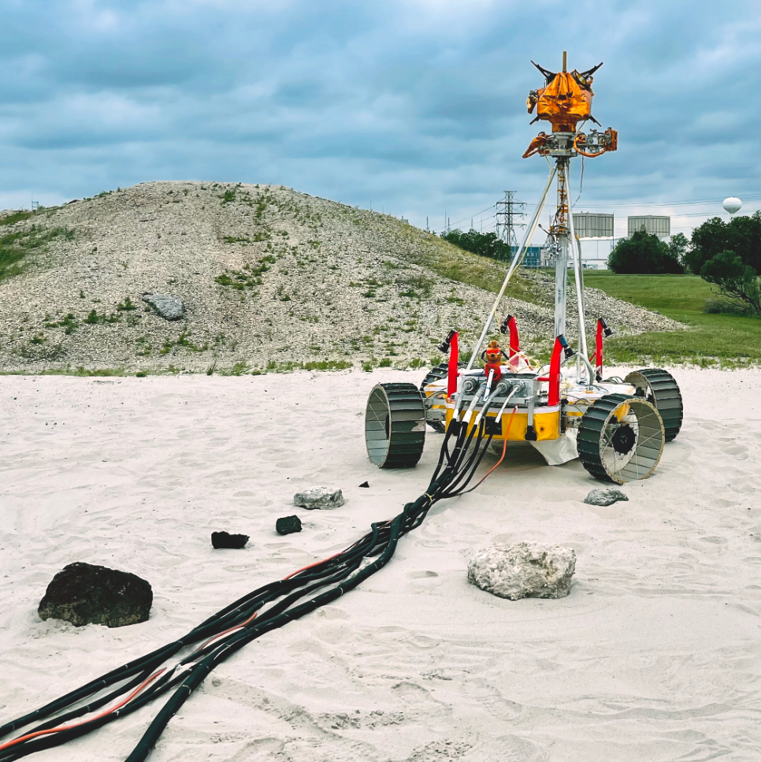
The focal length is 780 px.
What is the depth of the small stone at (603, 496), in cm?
677.0
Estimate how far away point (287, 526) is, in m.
6.098
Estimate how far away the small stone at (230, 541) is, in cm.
577.3
